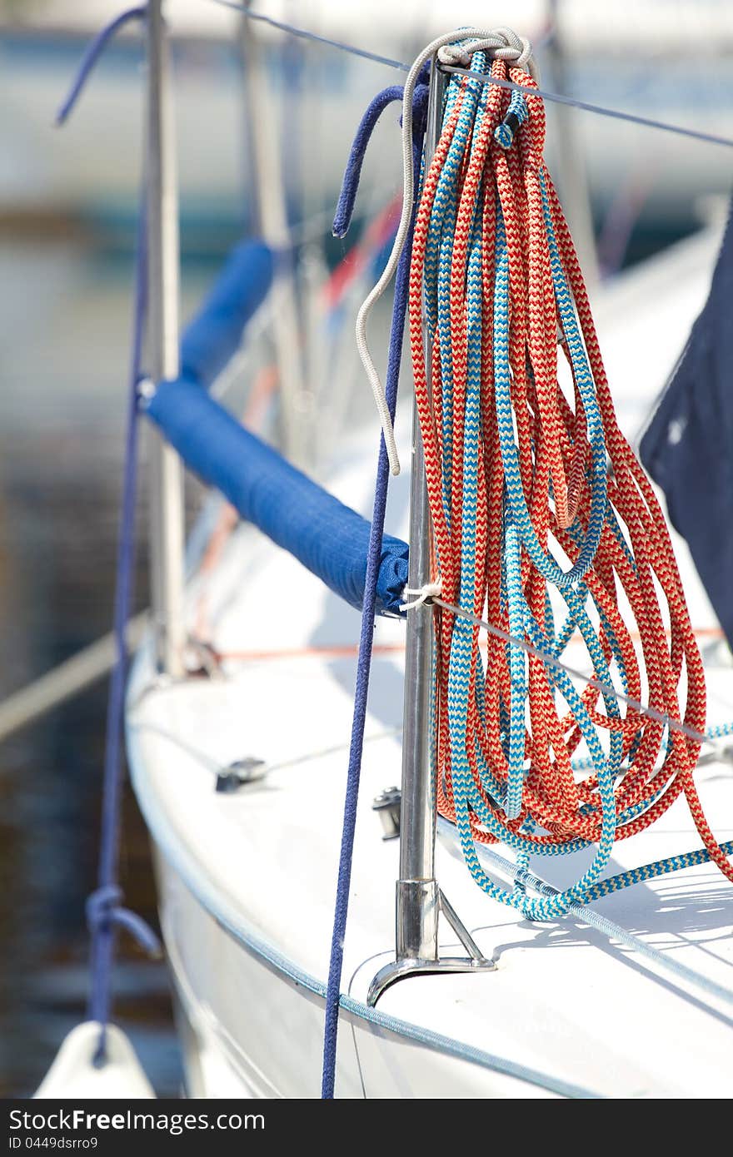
Tell me how far into the scene the thin white cord seen at (x=408, y=201) sits, measured from the camera. (in meters) Leave out the unit.
1.5
Tell me how far into the scene the navy blue rope seen at (x=362, y=644) sits, measured from the camera. (in meters) Leave out the unit.
1.5
Tell me how far into the scene the blue rope loop seen at (x=366, y=138) sits, measured from the camera. (in meters) Leave out the unit.
1.5
Tell me how far into the scene the blue sail cover seen at (x=257, y=460) sits, measured from the camera. (in meters) Leave out the unit.
1.9
